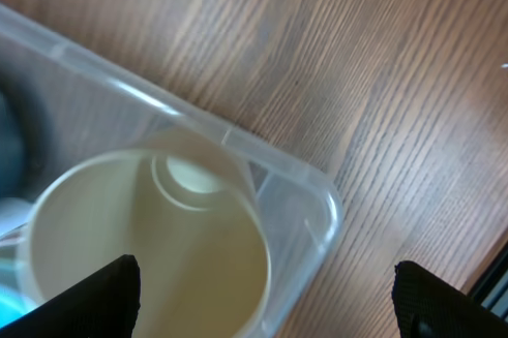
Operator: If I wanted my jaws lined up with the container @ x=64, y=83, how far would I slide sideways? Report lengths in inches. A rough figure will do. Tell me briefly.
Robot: 7 in to the left to line up with the container @ x=64, y=83.
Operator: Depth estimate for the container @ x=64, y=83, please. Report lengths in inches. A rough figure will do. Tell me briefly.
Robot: 11 in.
